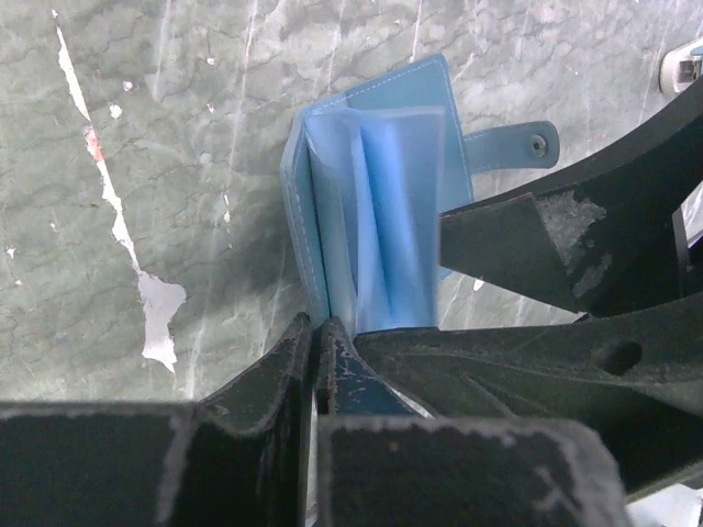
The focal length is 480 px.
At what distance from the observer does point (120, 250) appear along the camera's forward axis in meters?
0.154

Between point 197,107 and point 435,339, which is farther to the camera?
point 197,107

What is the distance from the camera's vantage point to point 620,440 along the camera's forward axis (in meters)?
0.120

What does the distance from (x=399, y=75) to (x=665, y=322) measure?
149 millimetres

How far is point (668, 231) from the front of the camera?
153mm

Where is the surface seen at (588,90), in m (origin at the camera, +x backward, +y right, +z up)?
(-0.299, 0.148, 0.108)

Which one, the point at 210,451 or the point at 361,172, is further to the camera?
the point at 361,172

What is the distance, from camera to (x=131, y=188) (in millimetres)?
152

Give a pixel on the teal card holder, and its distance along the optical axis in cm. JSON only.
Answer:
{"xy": [375, 165], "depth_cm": 14.8}

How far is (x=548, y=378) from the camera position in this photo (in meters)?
0.120

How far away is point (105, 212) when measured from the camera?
0.149m

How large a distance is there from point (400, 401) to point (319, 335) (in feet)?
0.164

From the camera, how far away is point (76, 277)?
14.8 cm

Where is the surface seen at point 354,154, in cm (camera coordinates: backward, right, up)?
(-14.0, 0.1, 3.2)

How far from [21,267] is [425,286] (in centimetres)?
12.4

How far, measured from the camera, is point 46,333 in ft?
0.480

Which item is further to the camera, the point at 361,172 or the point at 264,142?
the point at 264,142
